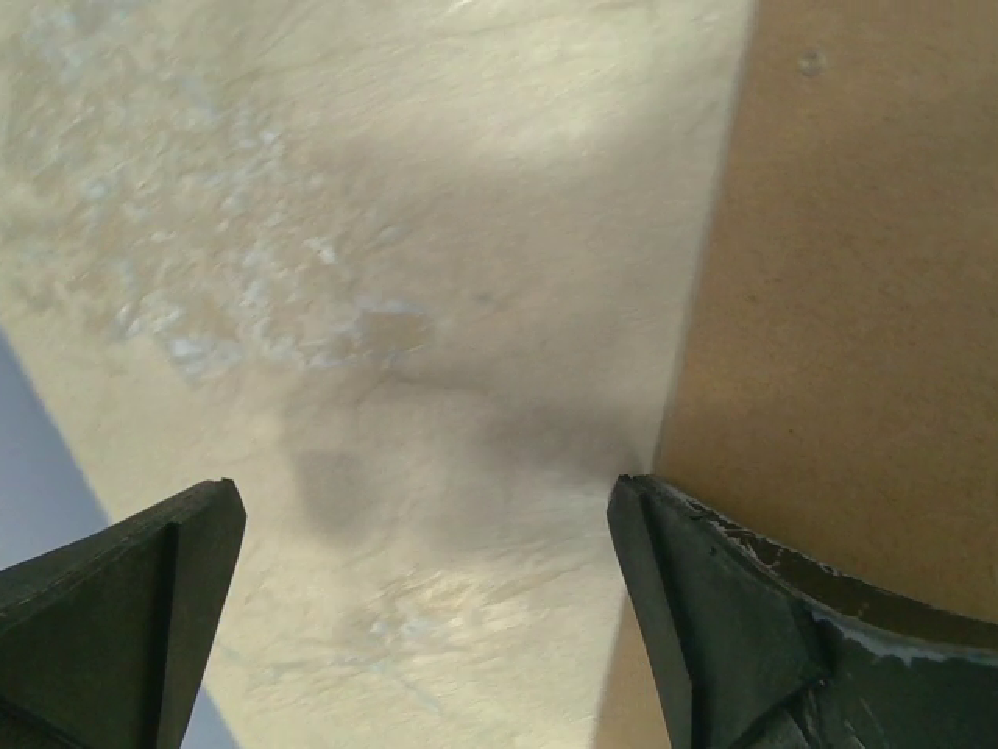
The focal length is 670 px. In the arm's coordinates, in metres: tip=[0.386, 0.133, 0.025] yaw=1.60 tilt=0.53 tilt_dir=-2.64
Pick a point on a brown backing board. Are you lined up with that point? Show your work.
Brown backing board: at (891, 428)
Spot straight below the gripper: (450, 464)
Offset right in the image ≈ 0.092 m
Offset up in the image ≈ 0.020 m
Image right, in the arm's axes = (cos(yaw), sin(yaw)) = (cos(1.60), sin(1.60)) = (-0.029, 1.000)
Image up, in the arm's axes = (-sin(yaw), cos(yaw)) = (-1.000, -0.029)
Move = offset right × image right + offset up × image up = 0.092 × (-0.029, 1.000) + 0.020 × (-1.000, -0.029) = (-0.023, 0.091) m
Target = tip + move = (0.386, 0.133) + (-0.023, 0.091) = (0.363, 0.224) m
Distance to move = √((-0.023)² + 0.091²) = 0.094 m
Lined up (within 0.02 m)? 0.094 ≥ 0.02, so no
